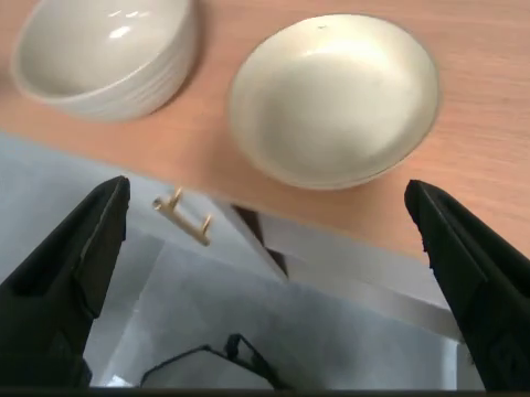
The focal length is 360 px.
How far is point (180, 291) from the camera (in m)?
1.06
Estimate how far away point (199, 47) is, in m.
0.35
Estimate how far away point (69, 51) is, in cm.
31.7
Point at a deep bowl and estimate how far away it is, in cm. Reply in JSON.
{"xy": [102, 50], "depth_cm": 32.6}
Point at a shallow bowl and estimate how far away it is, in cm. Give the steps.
Location: (334, 99)
Opposite edges: (229, 102), (438, 102)
Apparent size = 438 - 229 = 209 px
Actual size ≈ 15.2 cm
Depth = focal length * actual size / apparent size = 360 * 15.2 / 209 = 26.2 cm
